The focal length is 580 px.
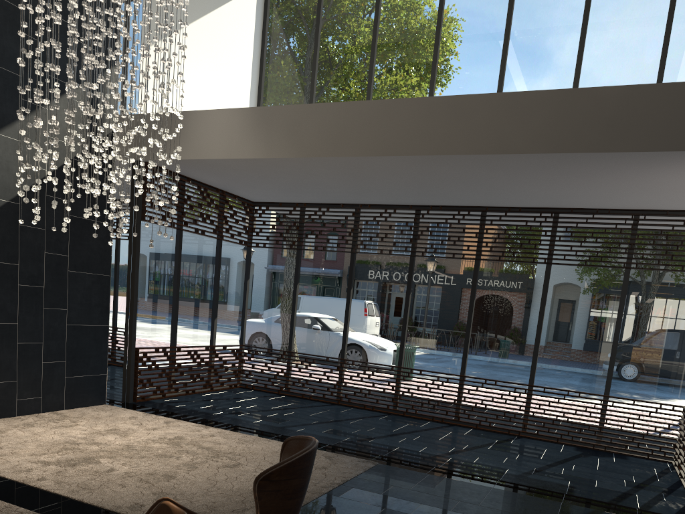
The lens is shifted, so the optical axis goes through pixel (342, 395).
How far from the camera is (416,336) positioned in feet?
25.5

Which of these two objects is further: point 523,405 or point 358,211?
point 358,211

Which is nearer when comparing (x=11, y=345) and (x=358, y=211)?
(x=11, y=345)

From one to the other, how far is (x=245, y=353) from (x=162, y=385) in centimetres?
178

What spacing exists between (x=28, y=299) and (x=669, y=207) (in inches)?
265

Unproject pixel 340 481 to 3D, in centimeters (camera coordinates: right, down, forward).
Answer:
(-1, 69, 462)

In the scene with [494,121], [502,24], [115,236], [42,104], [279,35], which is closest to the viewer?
[494,121]

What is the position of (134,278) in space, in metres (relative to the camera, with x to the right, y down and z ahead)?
(-2.43, -1.36, 6.73)

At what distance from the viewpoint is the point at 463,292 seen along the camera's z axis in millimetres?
7458

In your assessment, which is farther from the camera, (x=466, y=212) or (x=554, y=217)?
(x=466, y=212)

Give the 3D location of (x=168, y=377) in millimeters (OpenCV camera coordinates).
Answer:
(-2244, -238, 7427)

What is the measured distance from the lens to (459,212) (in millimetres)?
7315

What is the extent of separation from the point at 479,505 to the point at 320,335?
454 cm

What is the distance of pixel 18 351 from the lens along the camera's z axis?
5.60m

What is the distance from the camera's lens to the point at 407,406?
793cm

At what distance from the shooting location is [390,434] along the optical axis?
6685mm

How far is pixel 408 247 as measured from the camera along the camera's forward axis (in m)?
7.67

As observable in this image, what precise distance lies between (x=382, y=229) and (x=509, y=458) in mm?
3577

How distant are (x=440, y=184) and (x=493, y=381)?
99.1 inches

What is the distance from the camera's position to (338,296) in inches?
323

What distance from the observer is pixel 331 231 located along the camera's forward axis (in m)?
8.07

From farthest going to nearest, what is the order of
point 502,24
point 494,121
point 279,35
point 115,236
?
point 279,35 → point 502,24 → point 115,236 → point 494,121

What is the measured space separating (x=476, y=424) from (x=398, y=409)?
1108mm
